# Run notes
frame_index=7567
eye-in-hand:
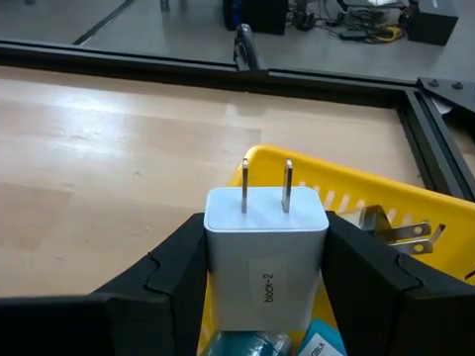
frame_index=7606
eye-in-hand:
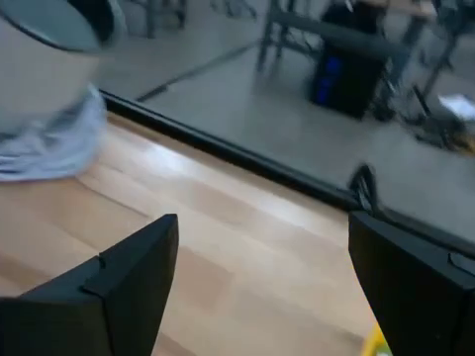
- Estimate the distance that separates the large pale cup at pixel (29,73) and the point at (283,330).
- About 28.5 cm
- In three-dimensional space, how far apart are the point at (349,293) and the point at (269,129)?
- About 205.2 cm
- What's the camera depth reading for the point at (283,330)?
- About 24.9 cm
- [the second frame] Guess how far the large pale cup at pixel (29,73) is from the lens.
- About 25.3 cm
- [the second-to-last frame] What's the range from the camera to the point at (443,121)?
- About 24.1 cm
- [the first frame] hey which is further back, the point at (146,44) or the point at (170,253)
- The point at (146,44)
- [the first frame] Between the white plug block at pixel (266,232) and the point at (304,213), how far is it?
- About 1.4 cm
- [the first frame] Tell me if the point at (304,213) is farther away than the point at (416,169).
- No
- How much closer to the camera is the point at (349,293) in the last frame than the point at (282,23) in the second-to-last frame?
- 215.7 cm
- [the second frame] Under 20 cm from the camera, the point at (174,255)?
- Yes
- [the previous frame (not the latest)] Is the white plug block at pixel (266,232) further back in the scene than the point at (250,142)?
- No
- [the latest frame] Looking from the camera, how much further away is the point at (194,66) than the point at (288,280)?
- About 259.3 cm
